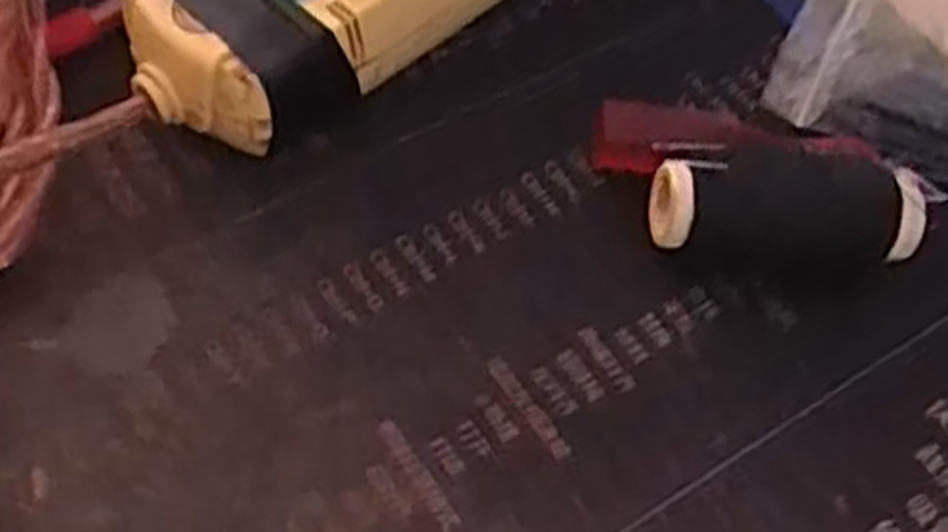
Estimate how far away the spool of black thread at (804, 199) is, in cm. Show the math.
Endpoints: (648, 194), (928, 218)
Actual size ≈ 7.0 cm
Size in the image = sqrt((928 - 648)^2 + (218 - 194)^2) = 281 px
Focal length ≈ 1160 px
Distance = focal length * actual size / size in the image = 1160 * 7.0 / 281 = 28.9 cm
